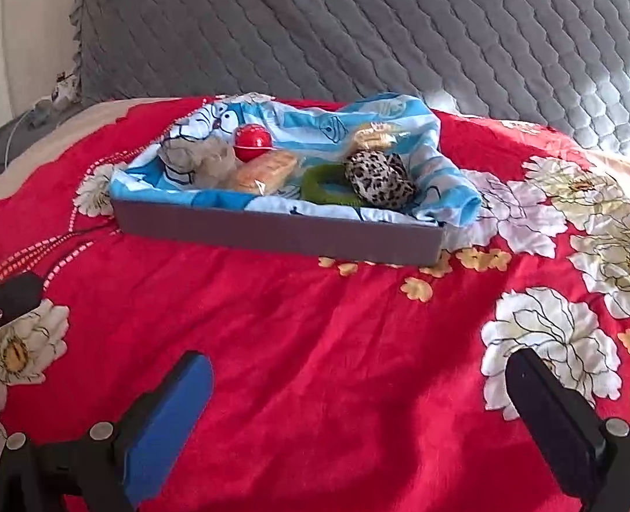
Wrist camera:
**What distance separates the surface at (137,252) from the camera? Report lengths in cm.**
28.7

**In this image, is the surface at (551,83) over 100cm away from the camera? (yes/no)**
No

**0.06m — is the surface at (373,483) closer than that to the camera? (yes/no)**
No

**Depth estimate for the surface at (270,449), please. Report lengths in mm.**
159

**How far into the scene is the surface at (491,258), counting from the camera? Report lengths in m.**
0.248

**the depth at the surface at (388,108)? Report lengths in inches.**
15.5

